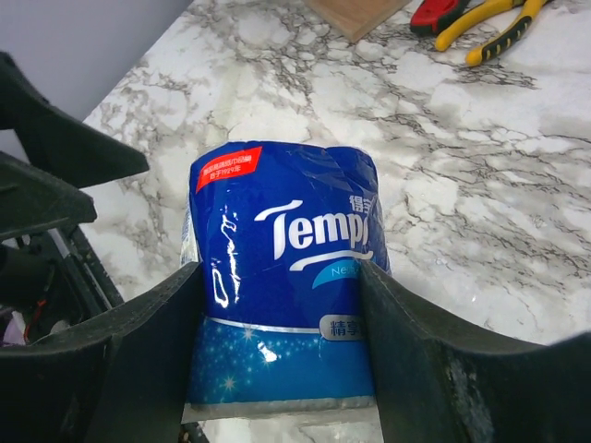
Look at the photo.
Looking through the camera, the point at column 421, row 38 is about 0.358 m away.
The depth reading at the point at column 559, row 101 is 0.274 m.
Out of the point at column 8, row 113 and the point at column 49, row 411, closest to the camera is the point at column 49, row 411.
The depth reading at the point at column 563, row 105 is 0.271 m.
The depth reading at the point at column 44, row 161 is 0.252 m.
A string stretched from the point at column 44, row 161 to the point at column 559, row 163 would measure 0.364 m.
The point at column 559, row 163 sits 0.255 m from the camera.
